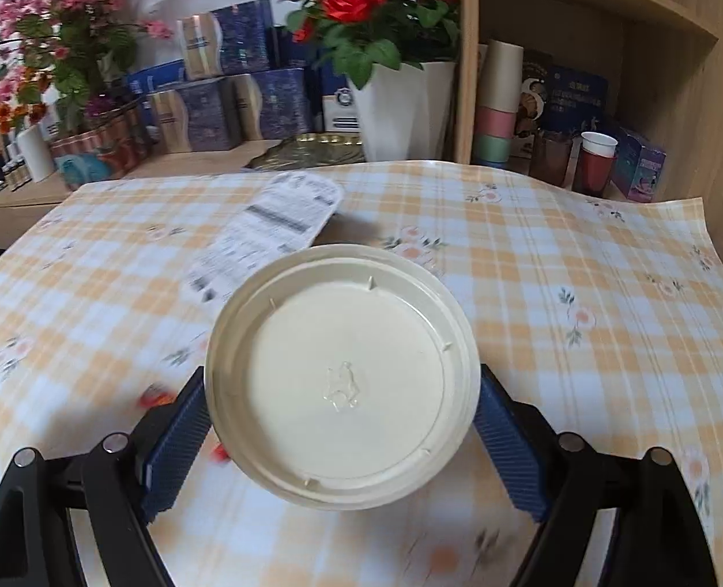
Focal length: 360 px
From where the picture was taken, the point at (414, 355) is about twelve centimetres away.
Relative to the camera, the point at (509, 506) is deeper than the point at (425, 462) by seven centimetres.
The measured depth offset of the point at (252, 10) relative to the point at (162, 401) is twenty-nine centimetres.
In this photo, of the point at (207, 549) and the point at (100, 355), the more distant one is the point at (100, 355).
